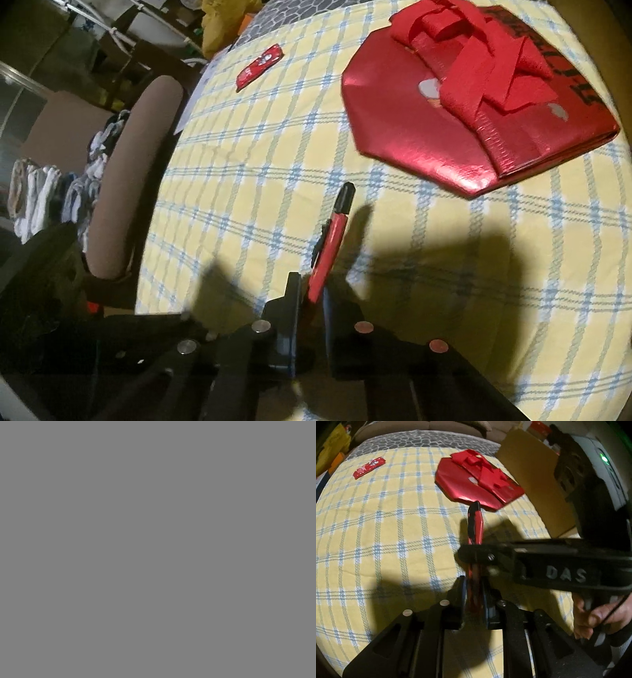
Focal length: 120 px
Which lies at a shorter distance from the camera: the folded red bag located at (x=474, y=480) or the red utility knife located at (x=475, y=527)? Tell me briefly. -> The red utility knife is the nearer one.
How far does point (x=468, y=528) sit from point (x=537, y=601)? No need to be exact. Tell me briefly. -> Straight line: 141 mm.
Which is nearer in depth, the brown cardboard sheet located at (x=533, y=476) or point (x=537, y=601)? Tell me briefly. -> Point (x=537, y=601), it seems.
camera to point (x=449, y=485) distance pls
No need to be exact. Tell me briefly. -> Around 160 mm.
